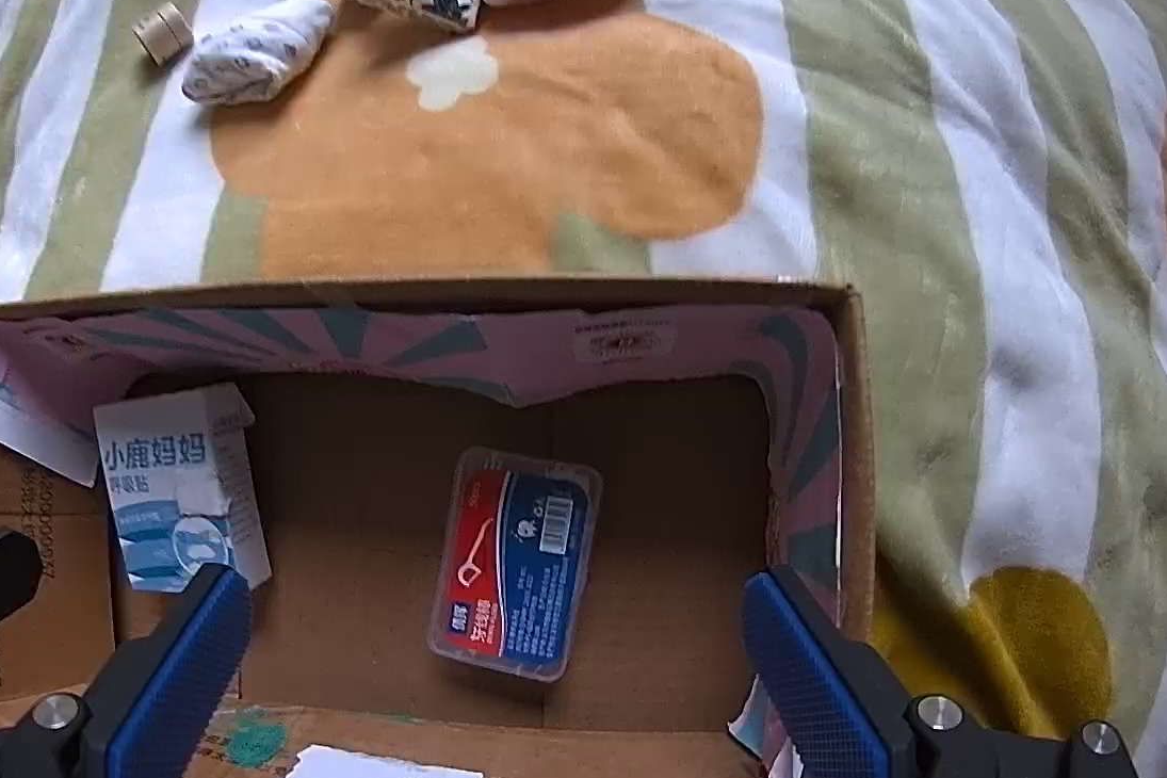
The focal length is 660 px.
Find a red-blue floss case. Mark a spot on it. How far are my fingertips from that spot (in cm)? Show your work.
Where the fingertips would meet: at (497, 577), depth ≈ 12.9 cm
Red-blue floss case: at (516, 564), depth ≈ 21.6 cm
Forward = object depth − fingertip depth = 21.6 − 12.9 = 8.7 cm
Right of the fingertips ≈ 0.7 cm
Down from the fingertips ≈ 2.0 cm
Straight-line distance = √(forward² + right² + down²) = √(8.7² + 0.7² + 2.0²) = 9.0 cm
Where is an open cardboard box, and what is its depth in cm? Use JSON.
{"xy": [426, 290], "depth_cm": 16.4}
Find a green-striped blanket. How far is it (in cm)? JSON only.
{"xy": [969, 200], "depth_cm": 21.1}
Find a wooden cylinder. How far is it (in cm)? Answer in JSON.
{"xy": [161, 33], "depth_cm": 30.2}
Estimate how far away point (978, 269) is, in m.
0.205
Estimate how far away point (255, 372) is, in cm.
25.7
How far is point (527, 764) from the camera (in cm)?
19.4
